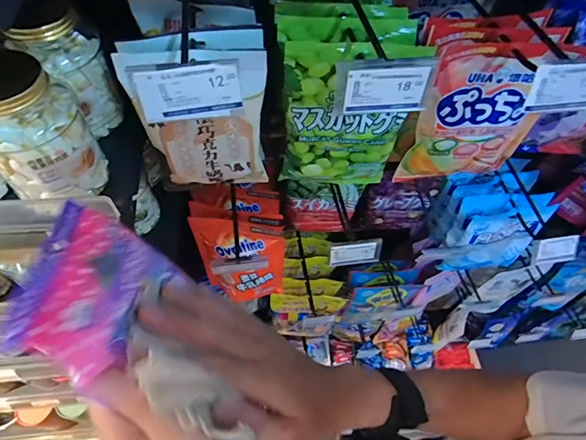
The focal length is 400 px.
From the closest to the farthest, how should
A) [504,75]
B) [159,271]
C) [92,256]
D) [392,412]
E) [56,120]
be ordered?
[92,256] < [159,271] < [56,120] < [392,412] < [504,75]

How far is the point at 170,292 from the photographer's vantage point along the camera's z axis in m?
0.288

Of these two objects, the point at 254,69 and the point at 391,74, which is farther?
the point at 254,69

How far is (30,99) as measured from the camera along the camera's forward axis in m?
0.309

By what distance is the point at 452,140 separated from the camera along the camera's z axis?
481mm

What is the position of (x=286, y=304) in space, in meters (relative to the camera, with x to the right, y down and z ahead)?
(-0.015, 0.186, 0.879)

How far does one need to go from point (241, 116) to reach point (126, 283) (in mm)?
213

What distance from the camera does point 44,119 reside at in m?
0.324

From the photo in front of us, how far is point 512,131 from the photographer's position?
0.480 meters

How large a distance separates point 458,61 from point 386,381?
325 millimetres

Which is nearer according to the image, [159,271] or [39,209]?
[159,271]

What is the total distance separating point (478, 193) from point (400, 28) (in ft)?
1.327

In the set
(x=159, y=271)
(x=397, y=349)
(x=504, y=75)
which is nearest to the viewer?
(x=159, y=271)

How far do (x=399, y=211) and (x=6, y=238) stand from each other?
2.079 ft

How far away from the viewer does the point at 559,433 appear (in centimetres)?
33.6

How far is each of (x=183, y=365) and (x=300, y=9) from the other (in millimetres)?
364

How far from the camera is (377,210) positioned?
78.0 centimetres

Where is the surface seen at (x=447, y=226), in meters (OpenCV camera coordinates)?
(0.311, 0.014, 0.798)

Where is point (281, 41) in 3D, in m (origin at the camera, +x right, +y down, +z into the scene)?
(-0.012, -0.185, 0.412)

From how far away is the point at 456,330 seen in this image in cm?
122.8

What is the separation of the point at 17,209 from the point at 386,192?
57.3cm

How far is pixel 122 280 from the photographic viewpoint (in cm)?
26.2

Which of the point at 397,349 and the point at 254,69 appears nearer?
the point at 254,69
